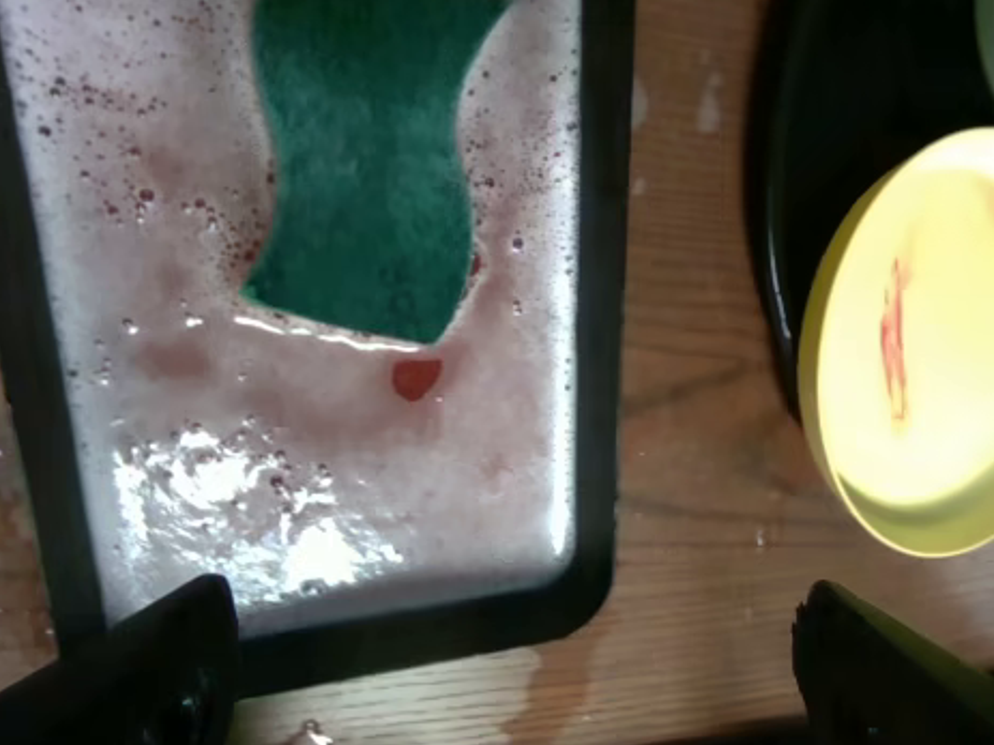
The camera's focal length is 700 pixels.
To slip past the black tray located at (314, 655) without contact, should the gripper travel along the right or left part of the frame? right
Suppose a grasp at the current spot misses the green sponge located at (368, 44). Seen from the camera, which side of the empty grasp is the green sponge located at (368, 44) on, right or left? left
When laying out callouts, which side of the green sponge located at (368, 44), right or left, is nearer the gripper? right
